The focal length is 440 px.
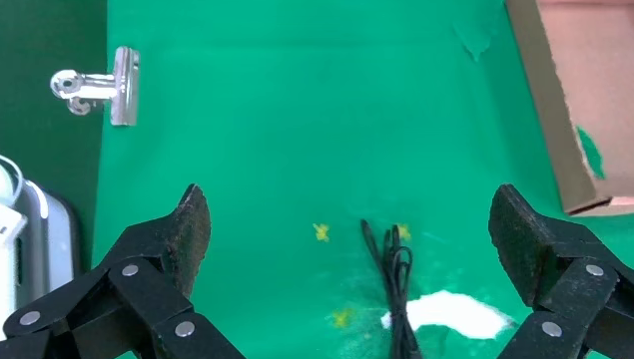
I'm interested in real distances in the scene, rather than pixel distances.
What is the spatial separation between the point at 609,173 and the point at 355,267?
9.99 inches

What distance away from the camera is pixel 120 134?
0.36 meters

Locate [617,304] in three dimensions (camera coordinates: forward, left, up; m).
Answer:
(0.096, -0.067, -0.028)

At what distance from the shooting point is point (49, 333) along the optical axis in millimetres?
82

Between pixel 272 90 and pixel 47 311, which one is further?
pixel 272 90

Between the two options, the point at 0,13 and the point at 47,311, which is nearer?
the point at 47,311

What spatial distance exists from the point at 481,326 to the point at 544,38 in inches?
10.23

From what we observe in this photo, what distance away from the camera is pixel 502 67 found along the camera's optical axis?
0.42m

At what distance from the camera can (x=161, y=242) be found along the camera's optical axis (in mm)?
111

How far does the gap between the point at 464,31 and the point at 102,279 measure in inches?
16.54

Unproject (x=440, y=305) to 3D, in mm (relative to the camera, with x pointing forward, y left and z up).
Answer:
(348, -98, -100)

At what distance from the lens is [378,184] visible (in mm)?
372

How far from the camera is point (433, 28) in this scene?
42.6cm

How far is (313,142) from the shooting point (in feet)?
1.23

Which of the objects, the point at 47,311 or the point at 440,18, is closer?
the point at 47,311

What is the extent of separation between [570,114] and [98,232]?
394mm

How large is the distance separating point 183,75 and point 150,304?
0.33m

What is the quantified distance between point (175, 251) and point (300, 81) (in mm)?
300

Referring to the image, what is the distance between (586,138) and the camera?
0.40m

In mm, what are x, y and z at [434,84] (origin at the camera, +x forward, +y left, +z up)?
(408, -111, 90)

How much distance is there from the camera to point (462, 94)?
408 mm
